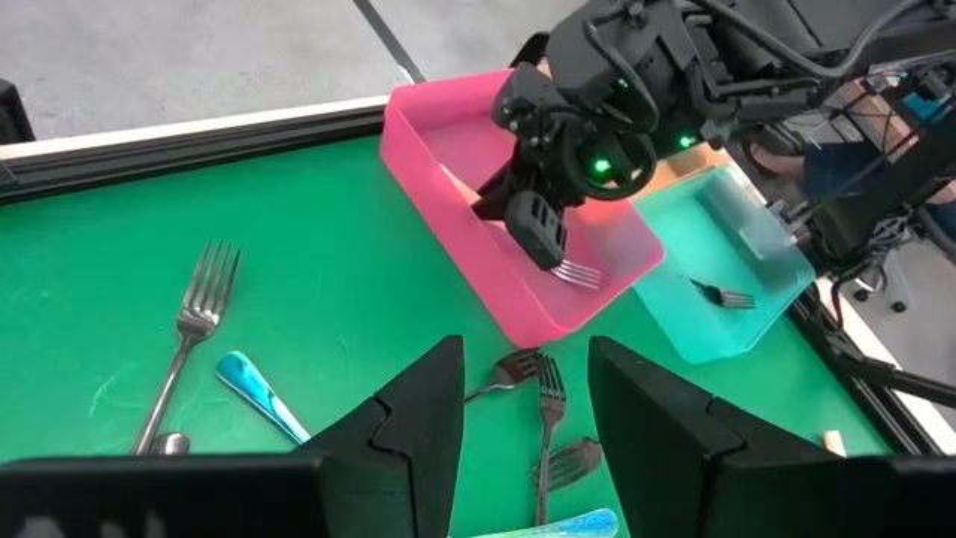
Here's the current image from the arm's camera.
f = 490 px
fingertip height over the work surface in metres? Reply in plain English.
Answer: The drop is 0.254 m.
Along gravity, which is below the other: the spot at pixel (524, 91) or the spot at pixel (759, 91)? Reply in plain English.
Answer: It's the spot at pixel (524, 91).
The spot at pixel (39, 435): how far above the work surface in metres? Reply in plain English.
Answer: It's 0.000 m up.
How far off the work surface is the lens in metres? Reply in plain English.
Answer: The camera is at 0.343 m.
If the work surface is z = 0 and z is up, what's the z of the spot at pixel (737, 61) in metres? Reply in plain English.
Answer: It's 0.248 m up.
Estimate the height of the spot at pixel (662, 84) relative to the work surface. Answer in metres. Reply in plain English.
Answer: It's 0.222 m up.
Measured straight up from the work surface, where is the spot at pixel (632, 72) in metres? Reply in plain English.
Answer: Its height is 0.228 m.
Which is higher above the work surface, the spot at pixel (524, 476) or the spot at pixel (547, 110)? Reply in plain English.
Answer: The spot at pixel (547, 110) is higher.
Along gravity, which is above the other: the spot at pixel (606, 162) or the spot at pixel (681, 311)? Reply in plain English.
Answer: It's the spot at pixel (606, 162).
